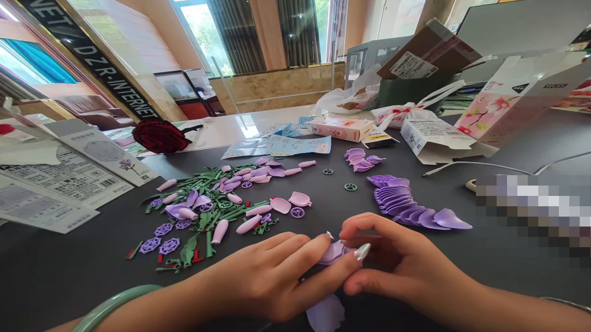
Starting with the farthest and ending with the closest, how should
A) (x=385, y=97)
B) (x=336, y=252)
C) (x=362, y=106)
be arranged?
(x=362, y=106), (x=385, y=97), (x=336, y=252)

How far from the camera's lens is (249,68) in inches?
85.23

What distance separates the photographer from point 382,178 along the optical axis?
0.906 feet

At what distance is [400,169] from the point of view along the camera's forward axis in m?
0.333

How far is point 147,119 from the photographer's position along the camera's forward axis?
259.6cm

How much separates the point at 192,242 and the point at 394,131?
639 mm

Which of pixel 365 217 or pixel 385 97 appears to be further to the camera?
pixel 385 97

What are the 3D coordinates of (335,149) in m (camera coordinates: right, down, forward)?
(0.117, -0.066, 0.438)

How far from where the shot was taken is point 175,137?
53.3 cm

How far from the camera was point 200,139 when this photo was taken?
0.793m

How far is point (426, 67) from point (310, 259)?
2.535 ft

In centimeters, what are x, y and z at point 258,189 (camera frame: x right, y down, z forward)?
(-8.1, 6.9, 33.0)

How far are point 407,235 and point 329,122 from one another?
0.459 m

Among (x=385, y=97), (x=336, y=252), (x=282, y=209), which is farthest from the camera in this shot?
(x=385, y=97)

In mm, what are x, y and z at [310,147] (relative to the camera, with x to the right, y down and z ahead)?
(47, -77, 462)

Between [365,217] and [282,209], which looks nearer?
[365,217]

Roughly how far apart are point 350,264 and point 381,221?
2.18 inches

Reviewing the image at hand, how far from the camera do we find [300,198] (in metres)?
0.273

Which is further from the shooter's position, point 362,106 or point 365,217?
point 362,106

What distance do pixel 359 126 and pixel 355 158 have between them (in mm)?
146

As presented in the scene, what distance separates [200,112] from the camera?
3156 mm

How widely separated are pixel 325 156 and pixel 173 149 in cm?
55.6

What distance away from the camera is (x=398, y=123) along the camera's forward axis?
1.617 ft
